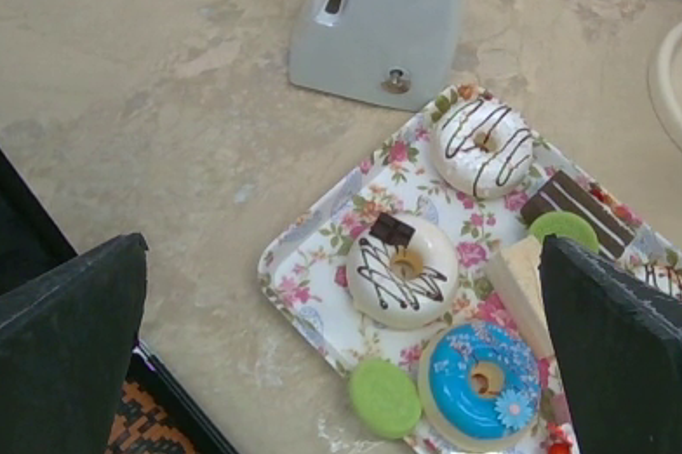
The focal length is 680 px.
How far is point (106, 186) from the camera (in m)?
0.423
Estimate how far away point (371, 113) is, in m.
0.480
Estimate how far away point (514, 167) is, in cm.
44.0
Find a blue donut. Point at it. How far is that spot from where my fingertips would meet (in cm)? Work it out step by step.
Where the fingertips would meet: pixel (340, 251), depth ≈ 14.8 cm
Blue donut: pixel (481, 416), depth ≈ 35.6 cm
Ahead = object depth − fingertip depth = 35.6 − 14.8 = 20.8 cm
Right of the fingertips ≈ 6.2 cm
Down from the fingertips ≈ 12.2 cm
Distance = √(ahead² + right² + down²) = √(20.8² + 6.2² + 12.2²) = 24.9 cm
